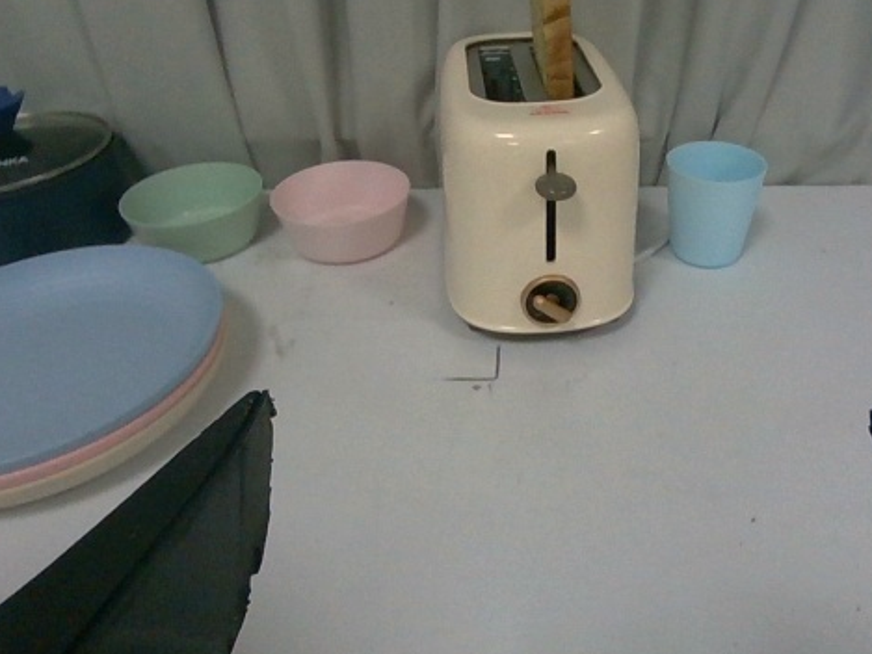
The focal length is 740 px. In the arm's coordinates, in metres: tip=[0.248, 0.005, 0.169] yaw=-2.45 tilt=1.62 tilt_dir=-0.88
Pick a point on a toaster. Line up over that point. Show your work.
Toaster: at (540, 173)
Spot straight below the gripper: below the picture
Offset right in the picture: about 0.021 m
Offset up in the picture: about 0.333 m
Picture right, in the arm's axes = (cos(yaw), sin(yaw)) = (cos(-2.45), sin(-2.45)) = (-0.770, -0.638)
Picture up, in the arm's axes = (-sin(yaw), cos(yaw)) = (0.638, -0.770)
Move = offset right * picture right + offset up * picture up = 0.021 * (-0.770, -0.638) + 0.333 * (0.638, -0.770) = (0.196, -0.270) m
New position = tip + move = (0.248, 0.005) + (0.196, -0.270) = (0.444, -0.265) m
Distance to move = sqrt(0.196^2 + (-0.270)^2) = 0.334 m
Already lined up (within 0.02 m)? 0.334 >= 0.02, so no
